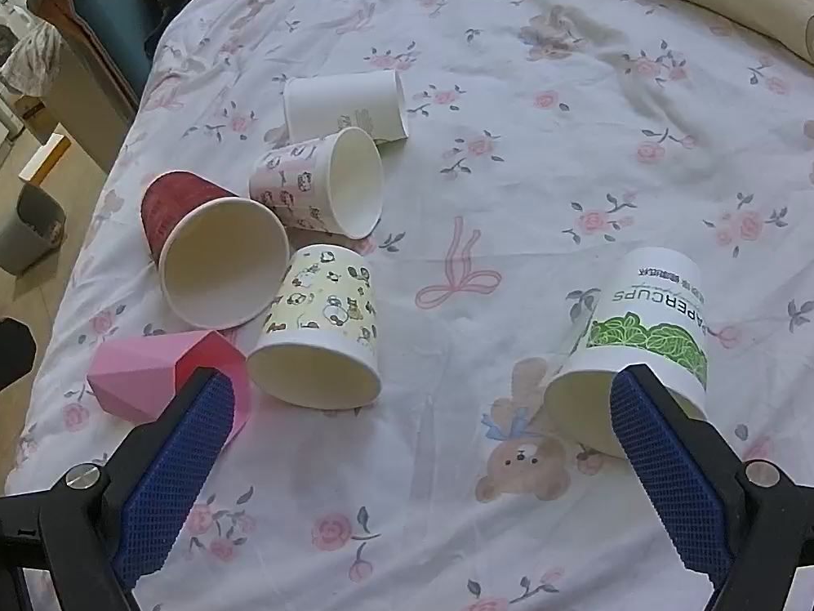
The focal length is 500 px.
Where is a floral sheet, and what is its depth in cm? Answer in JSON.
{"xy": [366, 565], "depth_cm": 20.1}
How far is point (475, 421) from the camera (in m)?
0.238
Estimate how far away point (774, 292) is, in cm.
22.3
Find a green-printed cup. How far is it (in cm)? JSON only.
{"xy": [647, 318], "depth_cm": 18.7}
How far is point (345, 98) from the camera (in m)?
0.341
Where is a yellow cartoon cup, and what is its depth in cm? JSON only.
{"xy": [317, 347], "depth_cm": 22.0}
